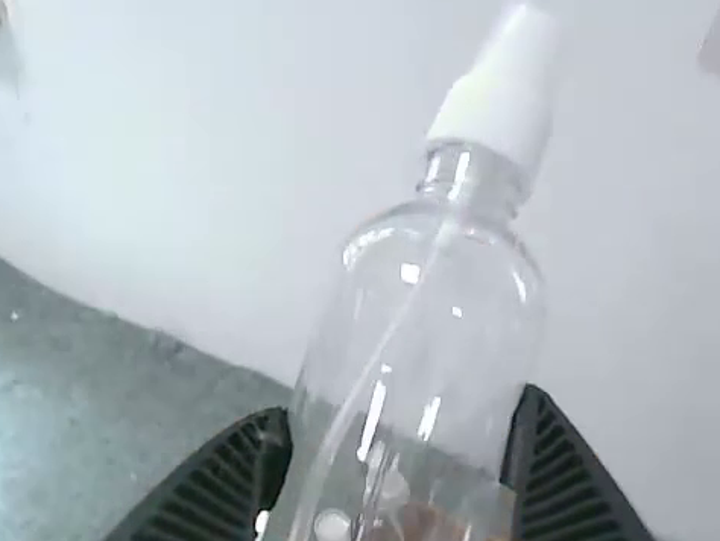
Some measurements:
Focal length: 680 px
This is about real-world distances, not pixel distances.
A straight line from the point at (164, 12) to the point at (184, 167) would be 12 cm long.
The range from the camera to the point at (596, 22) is 39 cm.
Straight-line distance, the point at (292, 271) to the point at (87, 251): 23 cm.
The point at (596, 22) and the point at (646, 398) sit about 26 cm from each other.
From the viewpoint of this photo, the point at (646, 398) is 48 cm away.
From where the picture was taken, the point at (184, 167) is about 59 cm away.
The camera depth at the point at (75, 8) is 57 cm.
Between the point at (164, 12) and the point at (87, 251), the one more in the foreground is the point at (164, 12).
